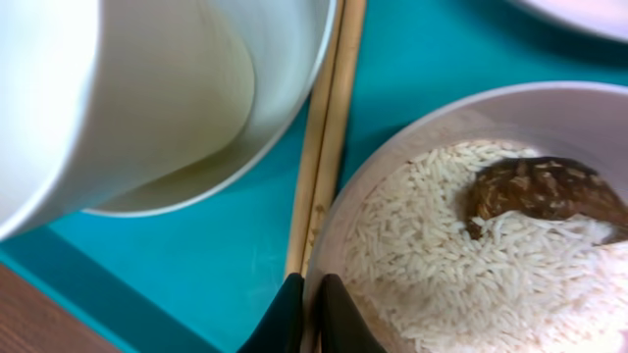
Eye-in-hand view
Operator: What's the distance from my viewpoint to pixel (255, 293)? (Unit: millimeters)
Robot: 134 mm
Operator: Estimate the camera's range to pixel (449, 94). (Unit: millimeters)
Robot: 114 mm
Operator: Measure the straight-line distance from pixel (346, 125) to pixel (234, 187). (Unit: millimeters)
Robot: 52 mm
